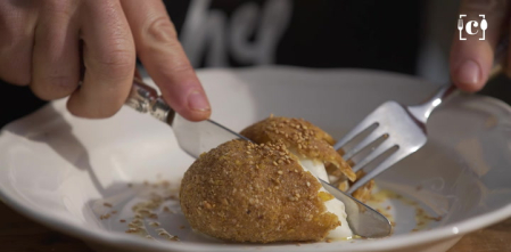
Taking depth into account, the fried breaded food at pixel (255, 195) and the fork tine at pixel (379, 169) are 3.3 inches apart.
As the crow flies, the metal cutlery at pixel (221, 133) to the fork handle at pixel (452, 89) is 5.7 inches.
